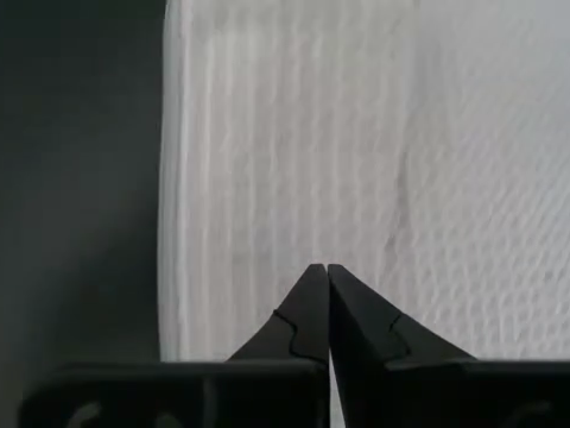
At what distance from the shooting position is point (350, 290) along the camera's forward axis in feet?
0.283

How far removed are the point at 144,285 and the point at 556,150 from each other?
169 millimetres

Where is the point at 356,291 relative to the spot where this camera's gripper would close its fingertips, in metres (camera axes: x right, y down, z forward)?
(0.004, -0.003, -0.024)

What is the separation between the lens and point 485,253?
15.1 centimetres

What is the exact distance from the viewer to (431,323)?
0.478 ft

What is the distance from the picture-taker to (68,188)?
12.0 centimetres

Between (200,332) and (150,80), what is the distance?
84 mm

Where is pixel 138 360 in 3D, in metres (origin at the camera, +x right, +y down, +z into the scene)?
(-0.048, 0.048, 0.124)

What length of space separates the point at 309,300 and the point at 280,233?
0.181ft

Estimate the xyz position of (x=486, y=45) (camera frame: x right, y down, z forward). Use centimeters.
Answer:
(8.0, -6.7, 15.1)

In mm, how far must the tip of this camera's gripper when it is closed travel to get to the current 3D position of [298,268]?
27

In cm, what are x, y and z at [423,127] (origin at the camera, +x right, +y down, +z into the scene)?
(5.3, -3.3, 14.5)

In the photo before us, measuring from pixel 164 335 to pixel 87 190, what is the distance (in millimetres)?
53

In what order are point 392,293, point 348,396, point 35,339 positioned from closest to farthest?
point 348,396 < point 35,339 < point 392,293

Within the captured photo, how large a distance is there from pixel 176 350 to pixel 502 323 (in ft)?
0.416

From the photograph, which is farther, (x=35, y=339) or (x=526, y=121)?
(x=526, y=121)

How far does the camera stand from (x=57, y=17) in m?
0.120

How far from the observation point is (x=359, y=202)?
0.461 ft

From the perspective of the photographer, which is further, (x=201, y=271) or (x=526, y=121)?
(x=526, y=121)

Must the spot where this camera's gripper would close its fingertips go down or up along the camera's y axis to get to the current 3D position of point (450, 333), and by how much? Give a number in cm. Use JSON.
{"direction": "down", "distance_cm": 2.6}

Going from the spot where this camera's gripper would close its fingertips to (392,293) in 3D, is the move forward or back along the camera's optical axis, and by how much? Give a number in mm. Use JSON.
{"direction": "forward", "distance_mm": 33}

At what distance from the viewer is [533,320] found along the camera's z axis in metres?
0.155

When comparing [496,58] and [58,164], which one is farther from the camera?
[496,58]

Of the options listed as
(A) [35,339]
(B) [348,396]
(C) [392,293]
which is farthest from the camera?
(C) [392,293]

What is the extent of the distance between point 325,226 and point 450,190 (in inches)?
2.06

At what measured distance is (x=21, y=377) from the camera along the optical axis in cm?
11.7

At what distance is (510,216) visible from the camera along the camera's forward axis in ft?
0.502
